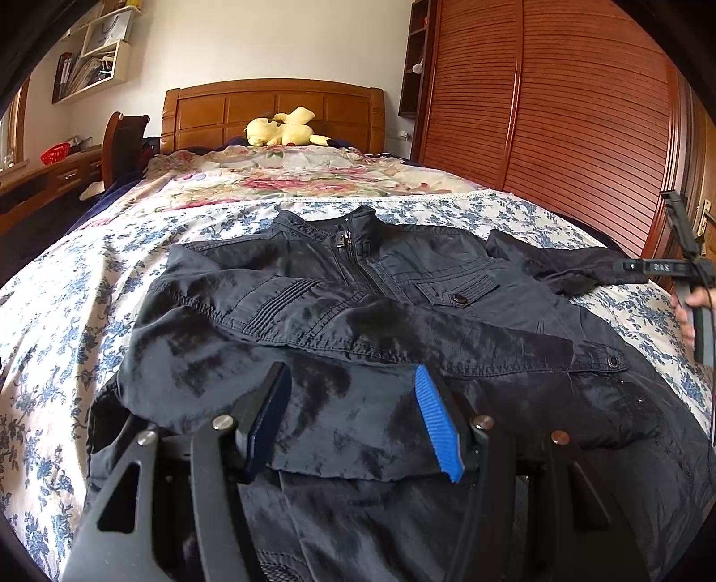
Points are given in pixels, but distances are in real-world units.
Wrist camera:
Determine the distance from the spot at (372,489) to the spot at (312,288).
around 17.7 centimetres
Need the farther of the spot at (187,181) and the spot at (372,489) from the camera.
the spot at (187,181)
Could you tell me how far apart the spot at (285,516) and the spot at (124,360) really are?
around 14.7 centimetres
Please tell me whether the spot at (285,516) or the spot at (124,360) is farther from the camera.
the spot at (124,360)
